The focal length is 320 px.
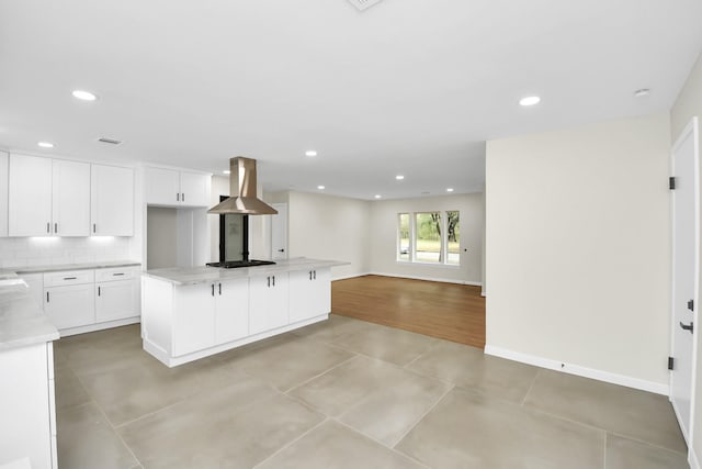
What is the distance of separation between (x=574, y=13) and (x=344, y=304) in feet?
17.4

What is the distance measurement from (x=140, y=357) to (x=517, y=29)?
14.2 feet

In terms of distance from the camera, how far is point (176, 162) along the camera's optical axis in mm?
4625

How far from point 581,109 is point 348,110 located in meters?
1.92

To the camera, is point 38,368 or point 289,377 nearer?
point 38,368

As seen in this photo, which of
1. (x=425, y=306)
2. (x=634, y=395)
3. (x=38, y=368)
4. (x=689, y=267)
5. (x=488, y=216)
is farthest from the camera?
(x=425, y=306)

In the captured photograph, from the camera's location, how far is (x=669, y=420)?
2.36m

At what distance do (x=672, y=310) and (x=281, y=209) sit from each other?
23.3 ft

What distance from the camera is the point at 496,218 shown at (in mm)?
3484

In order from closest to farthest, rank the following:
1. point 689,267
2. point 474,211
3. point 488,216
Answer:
point 689,267 < point 488,216 < point 474,211

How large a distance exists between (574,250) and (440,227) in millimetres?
6111

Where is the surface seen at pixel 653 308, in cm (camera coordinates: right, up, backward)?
(257, -63, -275)

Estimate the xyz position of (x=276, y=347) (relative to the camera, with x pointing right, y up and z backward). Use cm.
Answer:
(-87, -133, -381)

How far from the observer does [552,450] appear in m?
2.04

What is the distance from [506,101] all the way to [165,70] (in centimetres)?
243

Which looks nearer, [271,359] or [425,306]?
[271,359]

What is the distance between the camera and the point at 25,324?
5.39 ft

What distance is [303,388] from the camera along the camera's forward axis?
2.82m

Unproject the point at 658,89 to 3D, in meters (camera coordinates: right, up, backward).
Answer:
(2.18, 1.03, -2.29)

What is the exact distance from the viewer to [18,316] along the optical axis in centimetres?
179

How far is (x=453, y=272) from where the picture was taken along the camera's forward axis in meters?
8.77

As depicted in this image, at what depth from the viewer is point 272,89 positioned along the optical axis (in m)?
2.32

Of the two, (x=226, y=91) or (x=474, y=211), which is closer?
(x=226, y=91)
